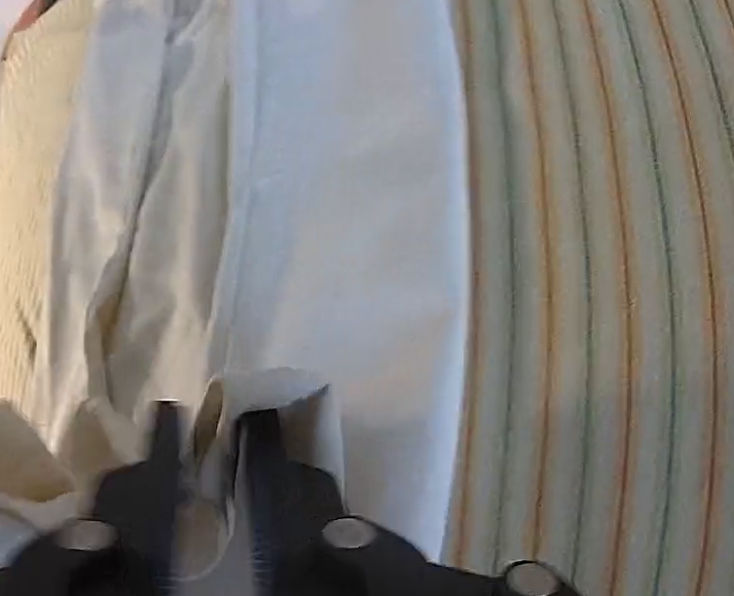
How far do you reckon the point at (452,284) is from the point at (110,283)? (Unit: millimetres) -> 147 millimetres
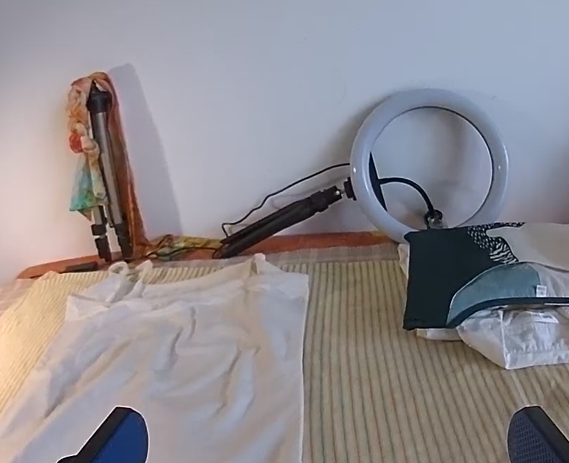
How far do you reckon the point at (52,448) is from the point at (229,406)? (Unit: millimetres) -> 179 millimetres
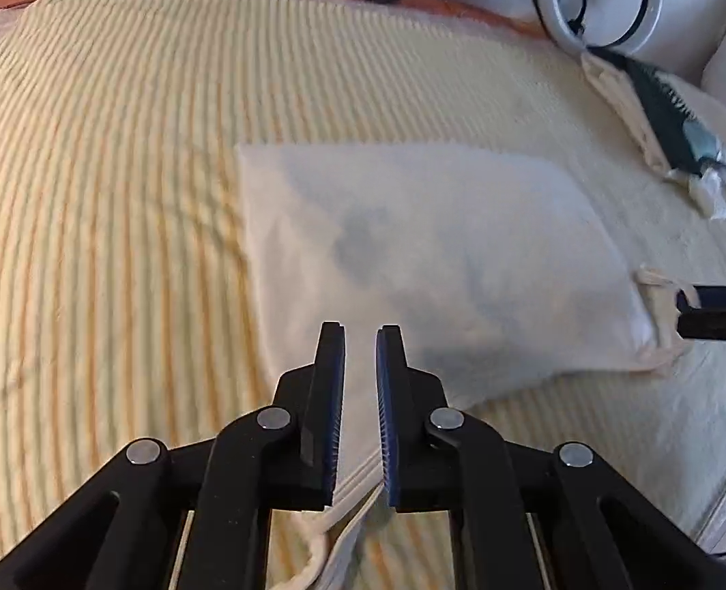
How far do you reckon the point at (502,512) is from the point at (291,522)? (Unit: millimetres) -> 110 millimetres
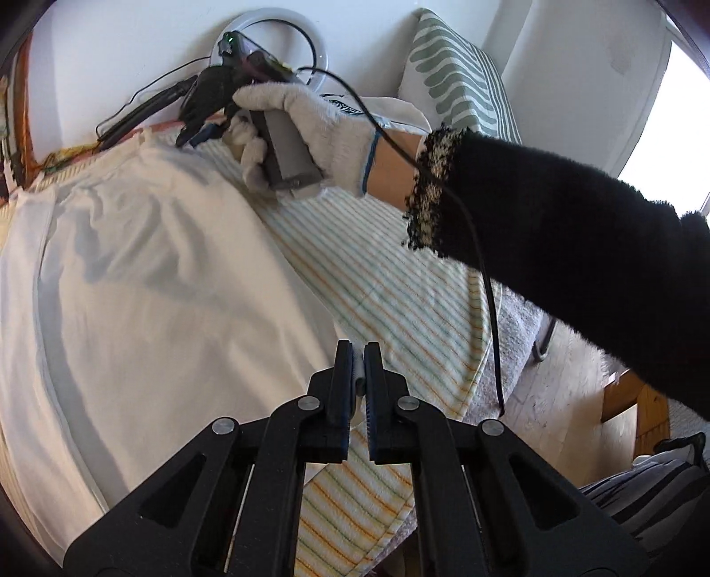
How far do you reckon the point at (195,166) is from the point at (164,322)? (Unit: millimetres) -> 194 millimetres
